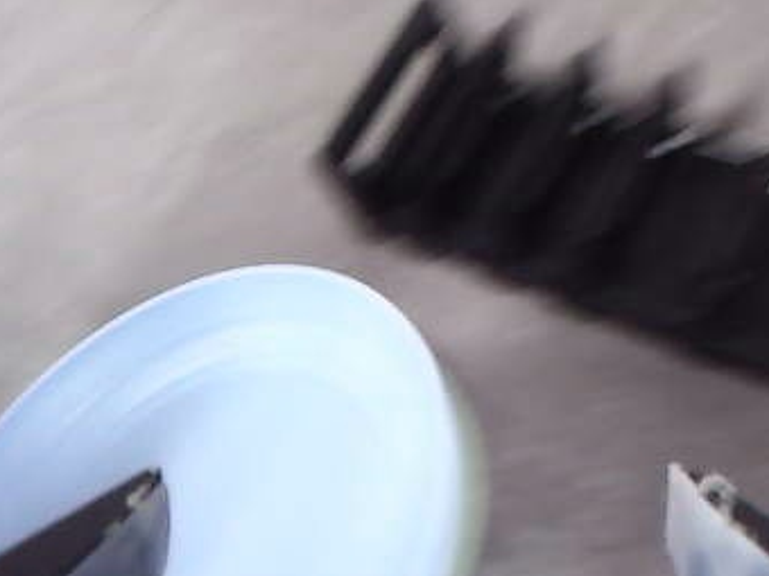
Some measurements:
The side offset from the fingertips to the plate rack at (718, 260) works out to 134 mm right.
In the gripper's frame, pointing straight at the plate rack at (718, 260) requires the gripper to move down.
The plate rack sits 485 mm from the camera.
